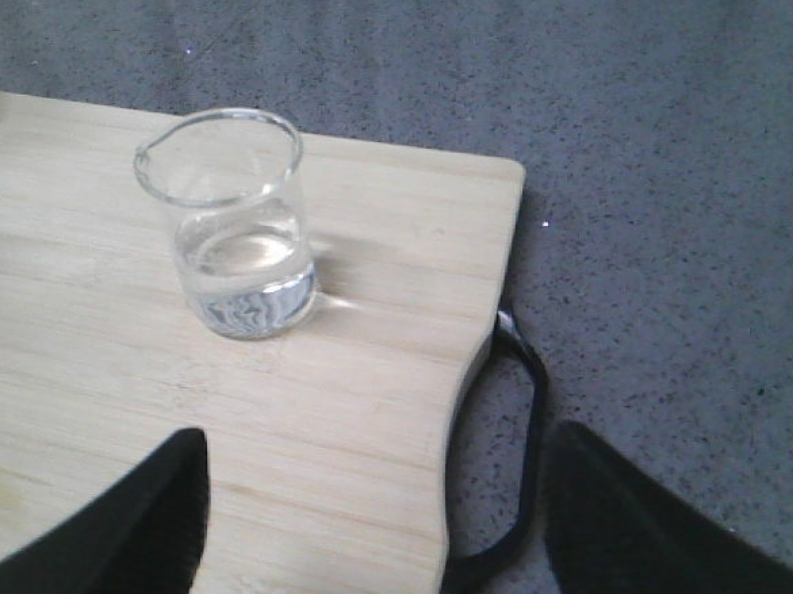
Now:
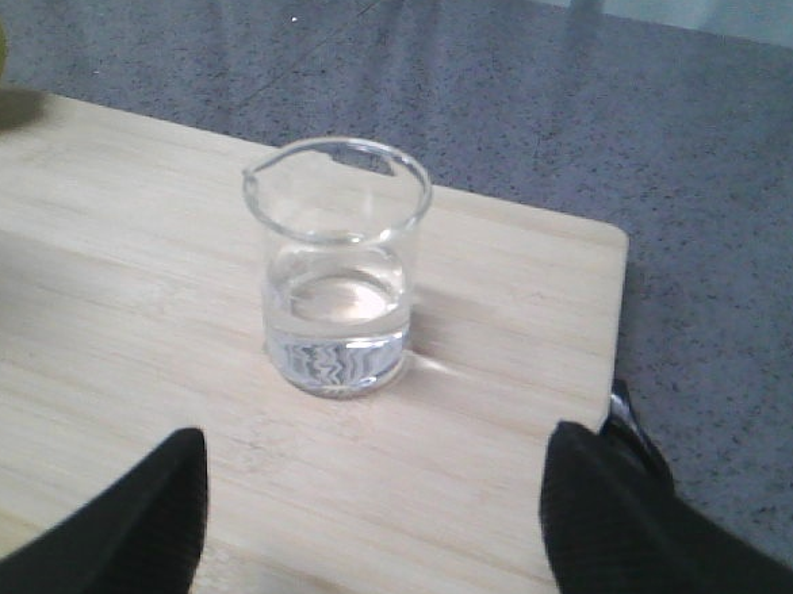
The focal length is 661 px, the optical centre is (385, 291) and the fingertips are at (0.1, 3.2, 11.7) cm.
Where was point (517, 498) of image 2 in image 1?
[409, 406]
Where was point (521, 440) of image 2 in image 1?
[415, 358]
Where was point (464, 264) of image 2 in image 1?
[373, 210]
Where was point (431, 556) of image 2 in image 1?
[330, 458]
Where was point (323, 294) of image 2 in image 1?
[228, 251]
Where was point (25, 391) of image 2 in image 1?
out of view
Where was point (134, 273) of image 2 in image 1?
[71, 249]
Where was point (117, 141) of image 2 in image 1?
[51, 129]
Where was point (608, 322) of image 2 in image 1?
[500, 249]
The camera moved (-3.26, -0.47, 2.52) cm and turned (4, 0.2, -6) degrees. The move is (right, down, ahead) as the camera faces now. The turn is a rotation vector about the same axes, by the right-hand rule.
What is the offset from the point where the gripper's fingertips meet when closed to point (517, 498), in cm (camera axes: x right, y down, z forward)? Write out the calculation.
Same point in image 1: (409, 406)
Lens distortion: small
With the camera's turn undone = (409, 406) rotated by (-4, -0.2, 6) degrees = (392, 456)
Shift in x = 392 − 517 = -125 px
Pixels from centre = 392 − 385 = 7 px
Depth = (focal length × move right − pixels from centre × move ahead) / shift = (661 × (-3.26) − 7 × 2.52) / (-125) = (-2154.86 − 17.64) / (-125) = -2172.5 / (-125) = 17.4 cm
Right of the camera = (x − centre x) × depth / focal length = (517 − 385) × 17.4 / 661 = 3.5 cm
Down from the camera = (y − centre y) × depth / focal length = (498 − 291) × 17.4 / 661 = 5.4 cm
From the fingertips = (right, down, depth) − fingertips = (3.5, 5.4, 17.4) − (0.1, 3.2, 11.7) = (3.4, 2.2, 5.7) cm
Between the fingers? no
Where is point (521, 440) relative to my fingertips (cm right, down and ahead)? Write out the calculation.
Same point in image 1: (415, 358)
Lens distortion: small
With the camera's turn undone = (415, 358) rotated by (-4, -0.2, 6) degrees = (403, 408)
Shift in x = 403 − 521 = -118 px
Pixels from centre = 403 − 385 = 18 px
Depth = (focal length × move right − pixels from centre × move ahead) / shift = (661 × (-3.26) − 18 × 2.52) / (-118) = (-2154.86 − 45.36) / (-118) = -2200.22 / (-118) = 18.6 cm
Right of the camera = (x − centre x) × depth / focal length = (521 − 385) × 18.6 / 661 = 3.8 cm
Down from the camera = (y − centre y) × depth / focal length = (440 − 291) × 18.6 / 661 = 4.2 cm
From the fingertips = (right, down, depth) − fingertips = (3.8, 4.2, 18.6) − (0.1, 3.2, 11.7) = (3.7, 1.0, 6.9) cm
Between the fingers? no
